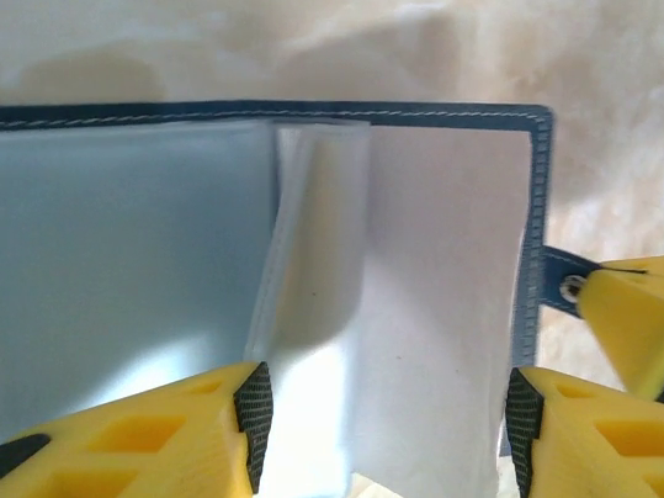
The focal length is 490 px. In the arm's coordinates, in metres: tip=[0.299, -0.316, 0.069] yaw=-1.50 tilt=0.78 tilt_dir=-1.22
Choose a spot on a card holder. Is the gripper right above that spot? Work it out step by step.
Card holder: pixel (125, 232)
Spot straight below the gripper: (266, 308)
Offset right in the image: about -0.030 m
Offset up in the image: about 0.026 m
Image right, in the arm's axes = (cos(yaw), sin(yaw)) = (cos(-1.50), sin(-1.50)) = (0.071, -0.997)
Image up, in the arm's axes = (-sin(yaw), cos(yaw)) = (0.997, 0.071)
Move = offset right * image right + offset up * image up = -0.030 * (0.071, -0.997) + 0.026 * (0.997, 0.071) = (0.024, 0.032) m
Target = tip + move = (0.299, -0.316) + (0.024, 0.032) = (0.323, -0.284) m
Distance to move = sqrt(0.024^2 + 0.032^2) = 0.040 m
Lined up (within 0.02 m)? 0.040 >= 0.02, so no
